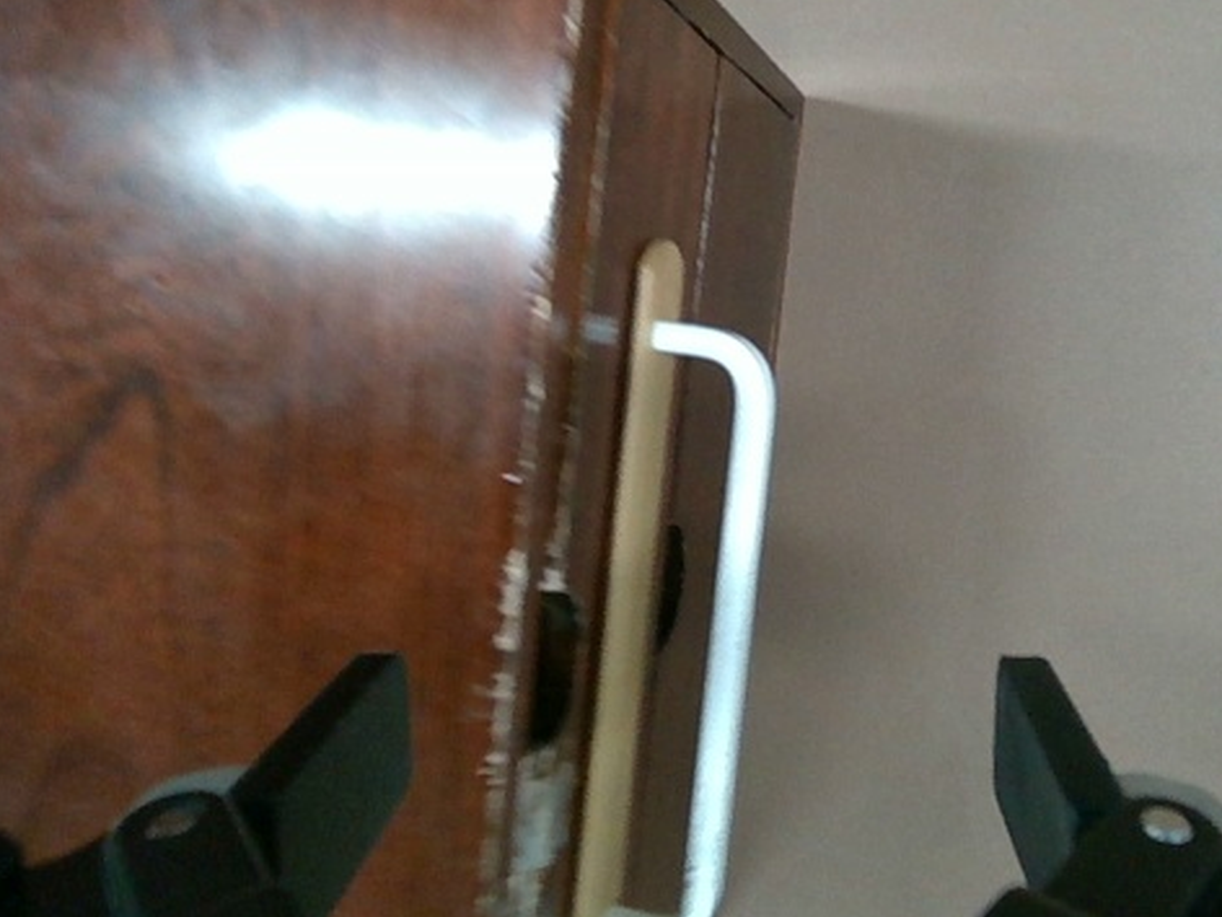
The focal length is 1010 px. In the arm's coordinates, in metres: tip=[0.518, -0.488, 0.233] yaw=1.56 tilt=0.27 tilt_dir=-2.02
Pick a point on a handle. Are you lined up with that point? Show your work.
Handle: at (728, 602)
Where the gripper would land: (885, 499)
Error right in the picture ≈ -0.019 m
Error up in the picture ≈ -0.002 m
Picture right, in the arm's axes = (cos(yaw), sin(yaw)) = (cos(1.56), sin(1.56)) = (0.011, 1.000)
Picture up, in the arm's axes = (-sin(yaw), cos(yaw)) = (-1.000, 0.011)
Move = error right * picture right + error up * picture up = -0.019 * (0.011, 1.000) + (-0.002) * (-1.000, 0.011) = (0.002, -0.019) m
Goal = tip + move = (0.518, -0.488) + (0.002, -0.019) = (0.520, -0.507) m
Length of the move = sqrt(0.002^2 + (-0.019)^2) = 0.019 m
Lined up (within 0.02 m)? 0.019 < 0.02, so yes
